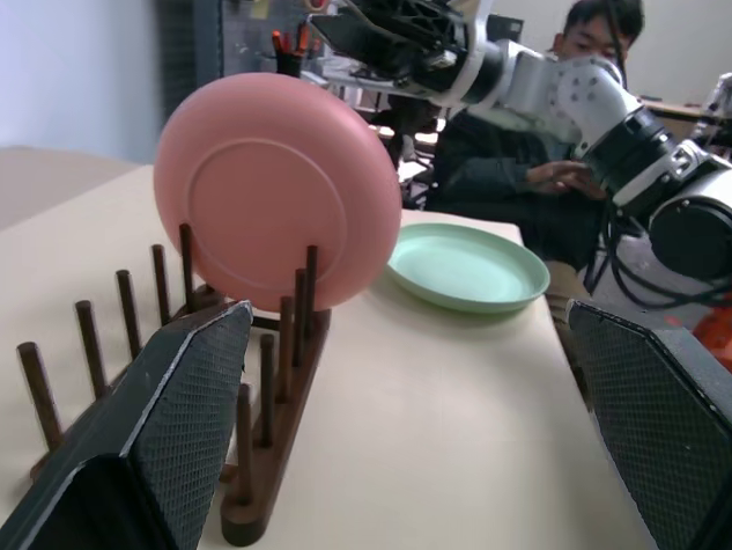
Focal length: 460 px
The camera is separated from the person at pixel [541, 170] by 99 centimeters.
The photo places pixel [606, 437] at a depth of 9 centimeters.
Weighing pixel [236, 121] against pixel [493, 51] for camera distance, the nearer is pixel [236, 121].
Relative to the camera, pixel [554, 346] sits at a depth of 43 centimeters.
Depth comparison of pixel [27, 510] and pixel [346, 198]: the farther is pixel [346, 198].
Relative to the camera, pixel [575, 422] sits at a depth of 35 centimeters.
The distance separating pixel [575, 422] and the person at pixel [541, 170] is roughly 76 centimeters.
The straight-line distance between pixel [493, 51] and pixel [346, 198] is 19 centimeters.
